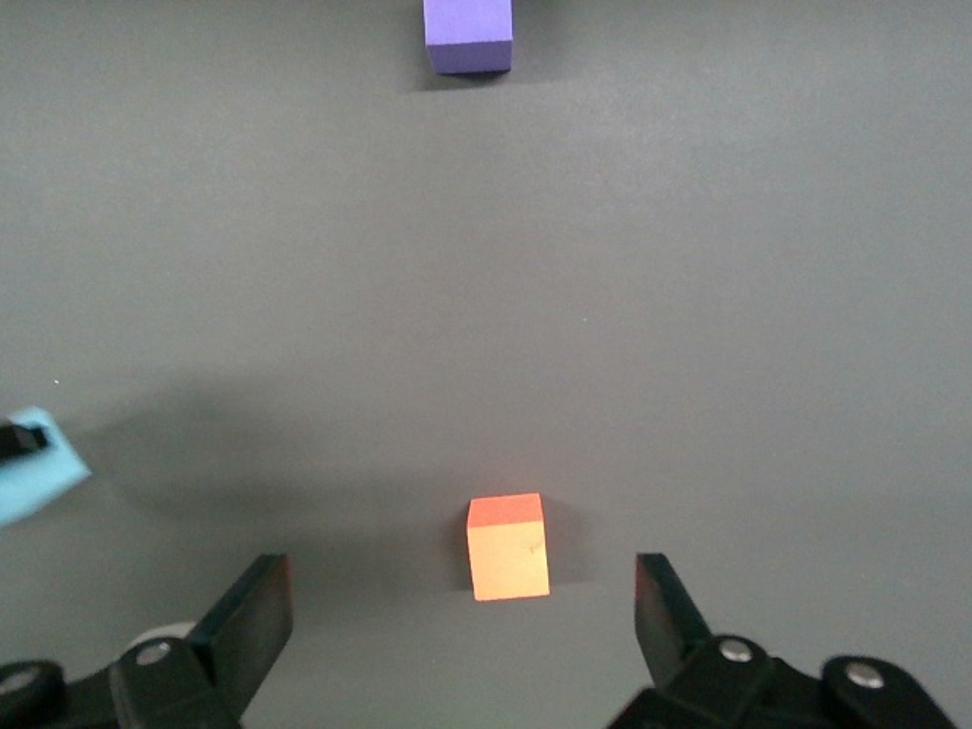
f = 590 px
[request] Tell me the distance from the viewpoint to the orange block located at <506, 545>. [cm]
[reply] approx. 46cm
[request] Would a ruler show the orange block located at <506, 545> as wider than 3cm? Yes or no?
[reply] yes
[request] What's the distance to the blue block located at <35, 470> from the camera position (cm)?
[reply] approx. 43cm
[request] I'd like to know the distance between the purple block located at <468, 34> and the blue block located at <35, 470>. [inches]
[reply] approx. 18in
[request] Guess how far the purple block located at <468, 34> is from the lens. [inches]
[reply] approx. 16in
